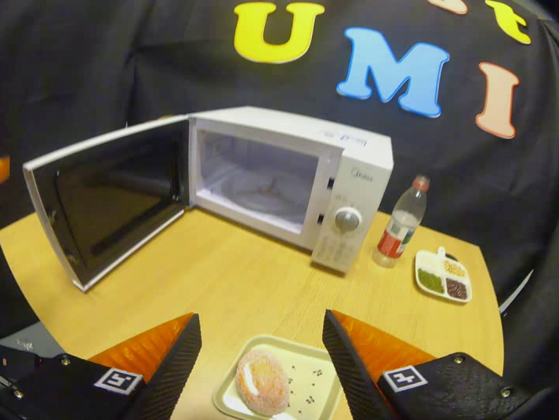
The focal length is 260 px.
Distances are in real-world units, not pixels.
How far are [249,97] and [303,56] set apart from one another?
260 millimetres

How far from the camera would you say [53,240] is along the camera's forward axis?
247 mm

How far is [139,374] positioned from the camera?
69 mm

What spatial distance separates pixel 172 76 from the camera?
85.4 cm

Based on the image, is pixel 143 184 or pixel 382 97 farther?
pixel 382 97

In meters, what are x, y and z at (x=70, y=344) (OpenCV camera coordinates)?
(-0.302, 0.226, 0.222)

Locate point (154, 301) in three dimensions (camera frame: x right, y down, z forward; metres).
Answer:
(-0.200, 0.167, 0.347)

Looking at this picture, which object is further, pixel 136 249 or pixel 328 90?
pixel 328 90

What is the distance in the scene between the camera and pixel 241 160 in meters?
0.613

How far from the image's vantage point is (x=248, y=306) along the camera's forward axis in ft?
1.247

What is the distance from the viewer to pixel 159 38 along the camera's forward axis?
30.23 inches

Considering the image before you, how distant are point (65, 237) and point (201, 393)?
30.7 cm

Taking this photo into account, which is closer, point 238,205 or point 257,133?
point 257,133

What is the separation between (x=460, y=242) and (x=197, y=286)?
30.67 inches

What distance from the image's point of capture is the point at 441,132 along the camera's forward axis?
0.663 metres

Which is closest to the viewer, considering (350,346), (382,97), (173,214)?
(350,346)

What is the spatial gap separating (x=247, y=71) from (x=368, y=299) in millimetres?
877

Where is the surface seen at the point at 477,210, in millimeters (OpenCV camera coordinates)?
(706, -3, 696)

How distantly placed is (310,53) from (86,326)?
991 mm

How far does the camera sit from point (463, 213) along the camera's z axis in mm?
724

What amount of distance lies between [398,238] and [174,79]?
1.037m

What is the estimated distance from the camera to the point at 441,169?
0.710 metres

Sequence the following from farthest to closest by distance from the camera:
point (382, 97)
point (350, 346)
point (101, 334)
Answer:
point (382, 97), point (101, 334), point (350, 346)
